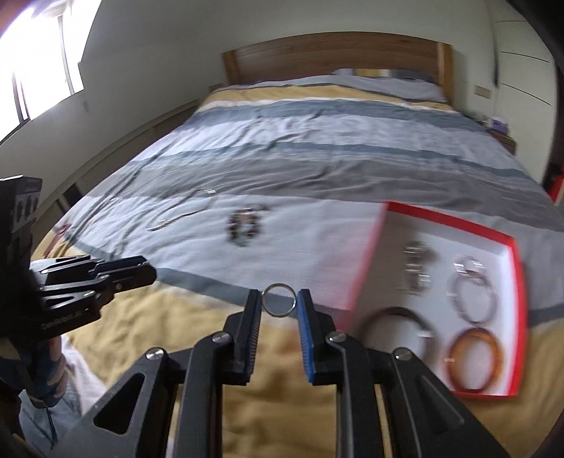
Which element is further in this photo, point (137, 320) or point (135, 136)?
point (135, 136)

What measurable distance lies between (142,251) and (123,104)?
5.156 feet

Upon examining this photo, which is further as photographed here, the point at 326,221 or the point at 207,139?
the point at 207,139

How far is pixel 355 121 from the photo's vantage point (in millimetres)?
672

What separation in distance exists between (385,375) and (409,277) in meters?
0.193

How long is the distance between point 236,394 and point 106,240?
432 mm

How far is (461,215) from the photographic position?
26.0 cm

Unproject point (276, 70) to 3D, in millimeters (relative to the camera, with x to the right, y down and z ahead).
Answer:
(-36, -1276, 1426)

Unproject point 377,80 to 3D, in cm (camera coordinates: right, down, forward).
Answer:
(62.1, -97.5, 108.4)

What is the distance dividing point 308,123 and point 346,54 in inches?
43.32

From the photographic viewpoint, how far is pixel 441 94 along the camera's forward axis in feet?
3.025

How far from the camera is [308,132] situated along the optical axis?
0.617 meters

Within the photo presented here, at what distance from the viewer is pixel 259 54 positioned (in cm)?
136.9

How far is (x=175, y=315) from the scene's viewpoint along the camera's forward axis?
0.227m

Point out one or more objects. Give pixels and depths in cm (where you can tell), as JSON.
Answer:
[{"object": "dark beaded bracelet", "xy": [243, 228]}, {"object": "plain thin silver ring", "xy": [279, 299]}, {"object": "long thin necklace", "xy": [179, 217]}, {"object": "silver-and-dark bracelet", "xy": [472, 296]}, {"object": "striped duvet", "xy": [175, 319], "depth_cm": 22.2}, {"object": "amber-brown bangle", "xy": [473, 360]}]

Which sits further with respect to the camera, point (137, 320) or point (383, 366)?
point (137, 320)

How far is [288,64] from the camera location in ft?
4.481

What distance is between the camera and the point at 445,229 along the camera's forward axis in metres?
0.233
